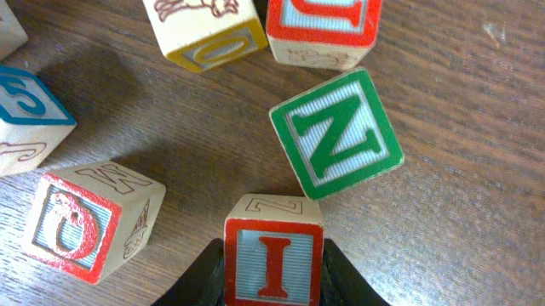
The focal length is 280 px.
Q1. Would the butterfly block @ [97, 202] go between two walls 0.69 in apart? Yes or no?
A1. no

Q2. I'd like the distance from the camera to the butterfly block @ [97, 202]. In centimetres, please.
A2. It's about 8.8 cm away.

